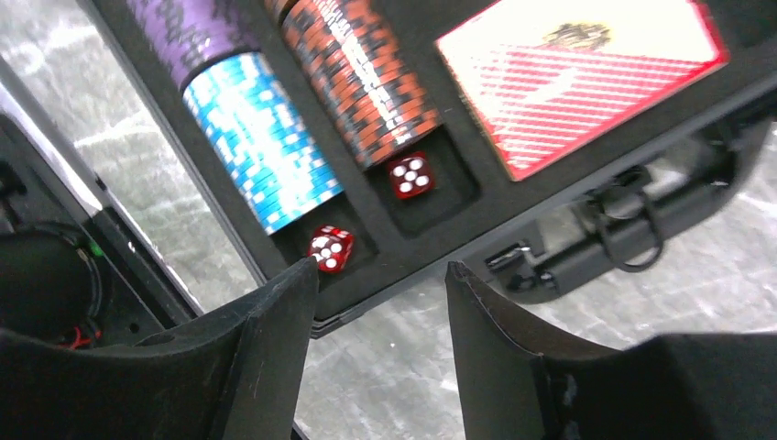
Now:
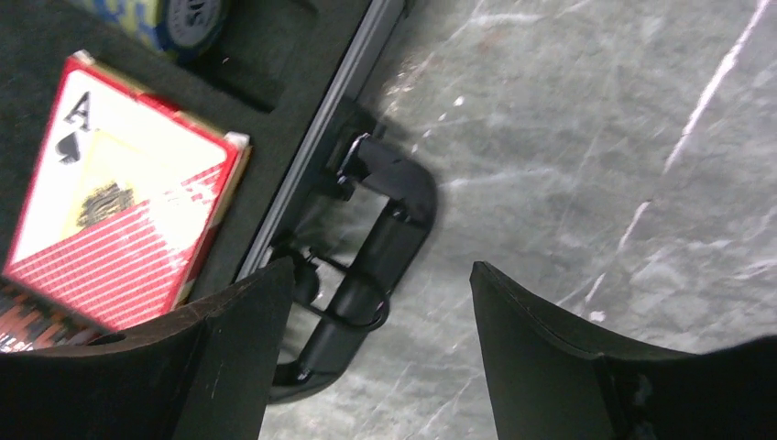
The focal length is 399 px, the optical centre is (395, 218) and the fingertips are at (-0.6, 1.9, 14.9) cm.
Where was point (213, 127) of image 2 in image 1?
[719, 31]
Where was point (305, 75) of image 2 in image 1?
out of view
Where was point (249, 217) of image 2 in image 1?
[663, 118]
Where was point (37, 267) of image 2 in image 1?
[488, 51]
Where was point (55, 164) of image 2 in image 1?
out of view
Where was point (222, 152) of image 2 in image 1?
[712, 54]
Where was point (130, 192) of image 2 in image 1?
[607, 40]
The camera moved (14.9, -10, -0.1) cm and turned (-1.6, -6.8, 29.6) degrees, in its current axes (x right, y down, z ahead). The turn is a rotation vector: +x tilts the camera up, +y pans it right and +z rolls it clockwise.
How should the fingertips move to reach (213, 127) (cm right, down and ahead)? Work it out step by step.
In image 1: (719, 31)
Lens distortion: small
Corrected for the turn = (719, 31) rotated by (1.6, 6.8, -29.6) degrees = (651, -166)
Parallax in x = 651 - 213 = 438 px
Pixels from centre = 651 - 395 = 256 px
Depth = (focal length * move right - pixels from centre * move ahead) / parallax = (399 * 14.9 - 256 * (-0.1)) / 438 = (5945.1 - (-25.6)) / 438 = 5970.7 / 438 = 13.6 cm
Right of the camera = (x - centre x) * depth / focal length = (213 - 395) * 13.6 / 399 = -6.2 cm
Down from the camera = (y - centre y) * depth / focal length = (127 - 218) * 13.6 / 399 = -3.1 cm
Offset = (right, down, depth) - fingertips = (-6.2, -3.1, 13.6) - (-0.6, 1.9, 14.9) = (-5.6, -5.0, -1.3) cm
Between the fingers? no
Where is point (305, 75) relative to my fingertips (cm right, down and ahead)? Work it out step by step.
In image 1: out of view, so can't triangulate
Depth ~ 13.6 cm
Right of the camera = (x - centre x) * depth / focal length = (305 - 395) * 13.6 / 399 = -3.1 cm
Down from the camera = (y - centre y) * depth / focal length = (75 - 218) * 13.6 / 399 = -4.9 cm
Offset = (right, down, depth) - fingertips = (-3.1, -4.9, 13.6) - (-0.6, 1.9, 14.9) = (-2.5, -6.8, -1.3) cm
Between the fingers? no
